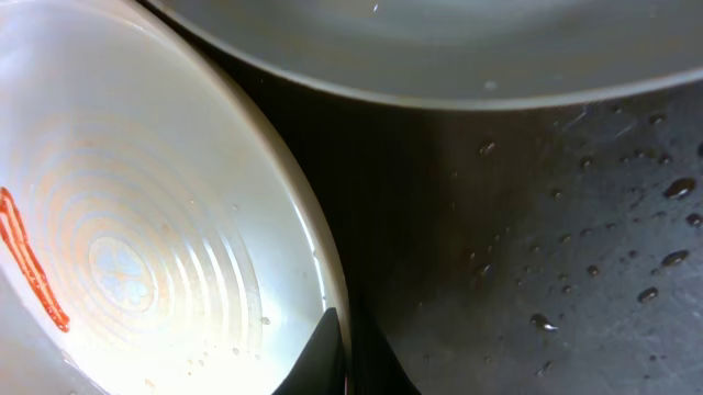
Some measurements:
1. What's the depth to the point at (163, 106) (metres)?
0.103 m
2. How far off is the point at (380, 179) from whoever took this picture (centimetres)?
9.0 cm
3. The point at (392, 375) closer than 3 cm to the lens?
Nope
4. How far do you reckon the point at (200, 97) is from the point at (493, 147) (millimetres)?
77 mm
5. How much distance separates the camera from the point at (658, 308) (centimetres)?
7.8 cm
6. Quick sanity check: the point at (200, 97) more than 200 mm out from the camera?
Nope
